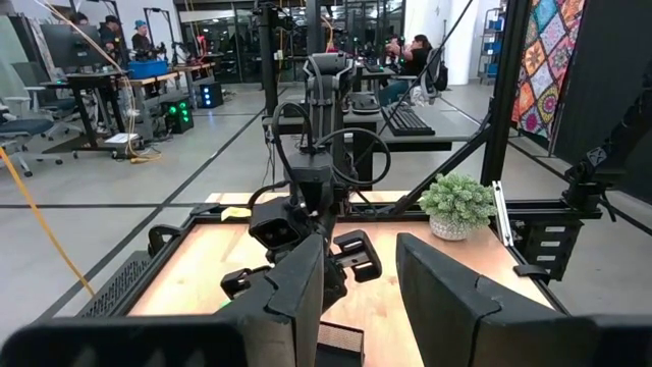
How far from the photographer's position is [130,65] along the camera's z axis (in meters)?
3.856

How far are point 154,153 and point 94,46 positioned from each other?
127.8 cm

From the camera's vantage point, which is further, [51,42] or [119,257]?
[51,42]

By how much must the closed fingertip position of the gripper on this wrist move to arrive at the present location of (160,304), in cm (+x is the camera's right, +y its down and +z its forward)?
(-30.5, 18.7, 46.4)

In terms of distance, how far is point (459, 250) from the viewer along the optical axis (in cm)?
70.0

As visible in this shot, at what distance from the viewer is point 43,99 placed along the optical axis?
3.811m

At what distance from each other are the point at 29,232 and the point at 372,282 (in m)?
2.909

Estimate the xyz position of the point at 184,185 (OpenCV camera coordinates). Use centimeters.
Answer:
(-135.9, -1.6, 311.0)

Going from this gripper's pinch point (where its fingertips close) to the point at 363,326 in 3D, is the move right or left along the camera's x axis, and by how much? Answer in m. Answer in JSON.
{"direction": "right", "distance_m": 0.045}

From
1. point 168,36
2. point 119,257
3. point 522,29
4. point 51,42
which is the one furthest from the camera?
point 168,36

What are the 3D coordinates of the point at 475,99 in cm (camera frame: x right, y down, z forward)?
(230.9, -137.4, 516.6)

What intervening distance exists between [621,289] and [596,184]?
4.809 feet

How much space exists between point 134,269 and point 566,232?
1.258 metres

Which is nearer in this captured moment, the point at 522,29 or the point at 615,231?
the point at 522,29

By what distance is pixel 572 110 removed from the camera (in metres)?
3.120

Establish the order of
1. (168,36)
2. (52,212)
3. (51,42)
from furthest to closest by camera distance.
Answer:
(168,36) > (51,42) > (52,212)

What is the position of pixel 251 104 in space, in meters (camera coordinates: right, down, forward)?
(-1.416, -1.502, 6.021)

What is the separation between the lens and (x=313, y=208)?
416mm

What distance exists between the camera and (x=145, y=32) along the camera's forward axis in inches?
178.16

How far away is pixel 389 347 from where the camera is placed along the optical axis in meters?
0.483

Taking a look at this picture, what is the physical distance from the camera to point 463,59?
18.103ft

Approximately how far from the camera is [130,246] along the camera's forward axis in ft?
7.292

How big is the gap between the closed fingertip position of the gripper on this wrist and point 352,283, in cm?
52.8

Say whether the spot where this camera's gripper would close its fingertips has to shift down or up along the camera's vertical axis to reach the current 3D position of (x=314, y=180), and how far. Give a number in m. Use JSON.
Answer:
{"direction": "up", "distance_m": 0.026}

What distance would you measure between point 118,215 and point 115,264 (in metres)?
0.705

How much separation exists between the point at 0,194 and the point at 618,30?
18.084 feet

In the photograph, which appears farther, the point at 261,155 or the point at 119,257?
the point at 261,155
